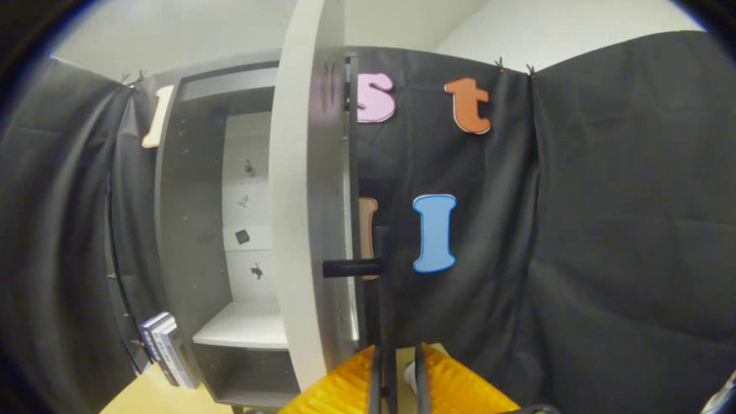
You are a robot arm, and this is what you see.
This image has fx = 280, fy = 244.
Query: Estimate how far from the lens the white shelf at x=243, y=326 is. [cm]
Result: approx. 54cm
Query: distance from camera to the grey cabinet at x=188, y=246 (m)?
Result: approx. 0.53m
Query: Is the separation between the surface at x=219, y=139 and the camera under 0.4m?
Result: no
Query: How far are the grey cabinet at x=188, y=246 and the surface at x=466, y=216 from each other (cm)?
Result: approx. 90cm
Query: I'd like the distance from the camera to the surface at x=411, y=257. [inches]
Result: approx. 38in
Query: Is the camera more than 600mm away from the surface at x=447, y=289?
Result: yes
